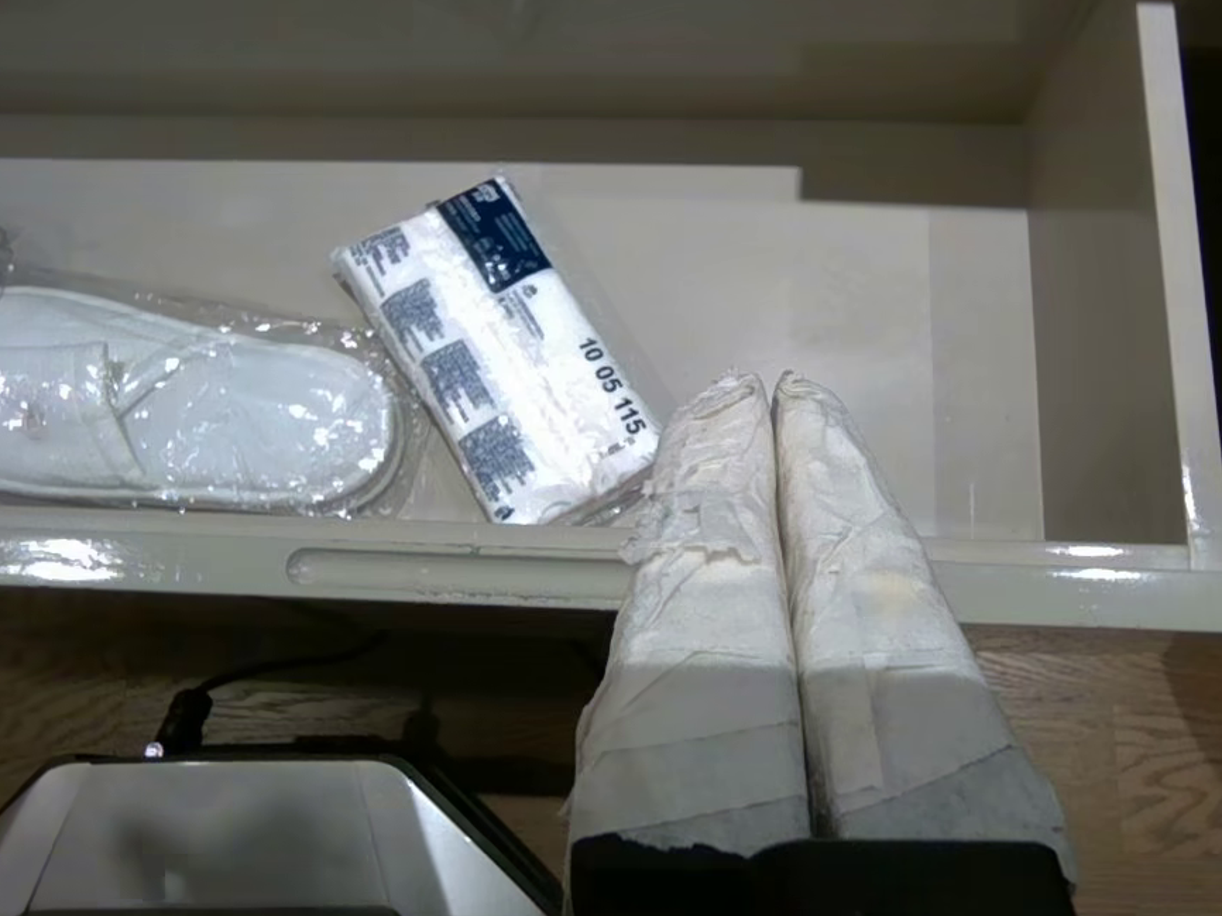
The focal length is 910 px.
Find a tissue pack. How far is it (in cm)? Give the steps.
Position in the image: (501, 347)
Edge pixels: (429, 406), (582, 310)
Span in pixels = √((582 − 429)² + (406 − 310)²) = 181 px
True span ≈ 9.5 cm
Depth = focal length × true span / span in pixels = 910 × 9.5 / 181 = 47.8 cm
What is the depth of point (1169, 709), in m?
0.83
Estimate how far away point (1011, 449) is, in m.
0.50
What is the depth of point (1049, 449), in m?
0.49
